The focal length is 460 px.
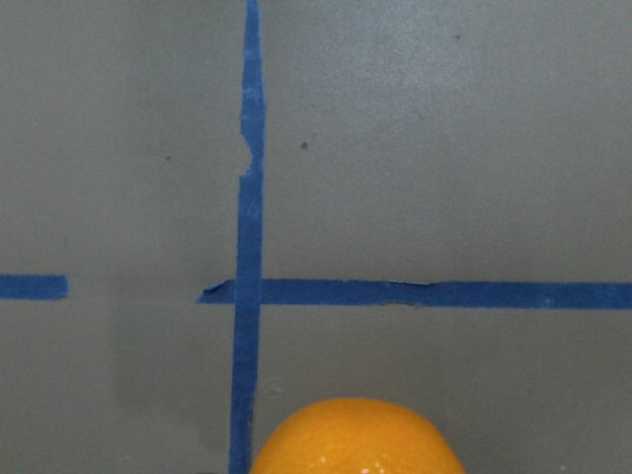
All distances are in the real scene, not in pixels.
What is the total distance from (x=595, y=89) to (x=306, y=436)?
6.45 inches

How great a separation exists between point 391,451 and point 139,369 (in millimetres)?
102

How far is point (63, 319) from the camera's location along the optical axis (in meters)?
0.178

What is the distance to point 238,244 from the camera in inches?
6.95

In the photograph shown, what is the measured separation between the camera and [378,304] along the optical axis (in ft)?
0.563

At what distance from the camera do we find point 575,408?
16.5 centimetres

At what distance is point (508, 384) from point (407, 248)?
61 millimetres

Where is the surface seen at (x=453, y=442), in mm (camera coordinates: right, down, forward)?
(50, 76, 166)

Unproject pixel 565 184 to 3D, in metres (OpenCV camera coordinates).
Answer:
(0.093, -0.019, 0.172)

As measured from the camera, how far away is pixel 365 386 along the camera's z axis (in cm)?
16.9

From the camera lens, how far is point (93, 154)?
0.183m

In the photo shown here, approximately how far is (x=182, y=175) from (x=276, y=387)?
0.090 m

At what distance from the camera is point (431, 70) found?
178 mm

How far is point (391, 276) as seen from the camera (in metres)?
0.172

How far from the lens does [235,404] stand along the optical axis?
0.563 feet

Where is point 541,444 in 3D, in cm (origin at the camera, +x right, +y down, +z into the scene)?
(8.1, 7.6, 16.4)

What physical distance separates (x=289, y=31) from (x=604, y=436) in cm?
19.3

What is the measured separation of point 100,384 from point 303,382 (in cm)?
7.8
